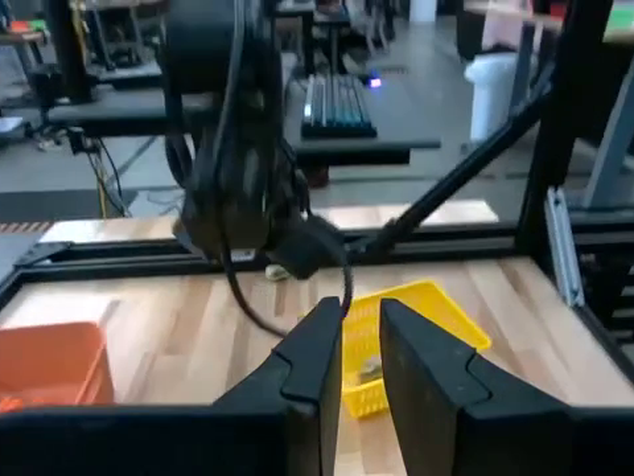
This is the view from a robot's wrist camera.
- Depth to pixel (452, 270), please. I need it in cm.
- 58.8 cm
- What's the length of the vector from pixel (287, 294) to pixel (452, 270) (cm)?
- 22.9 cm
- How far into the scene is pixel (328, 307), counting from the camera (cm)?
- 9.8 cm
